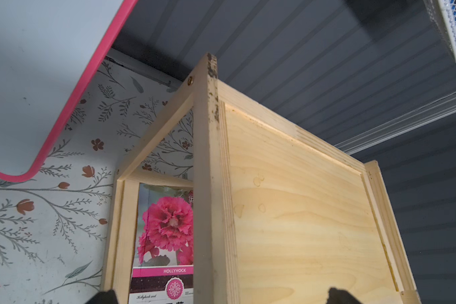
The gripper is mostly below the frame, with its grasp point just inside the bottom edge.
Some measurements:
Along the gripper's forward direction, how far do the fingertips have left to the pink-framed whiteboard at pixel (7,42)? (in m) 0.116
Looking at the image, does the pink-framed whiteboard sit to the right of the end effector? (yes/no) no
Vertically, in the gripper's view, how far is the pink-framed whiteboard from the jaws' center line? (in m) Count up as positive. +0.095
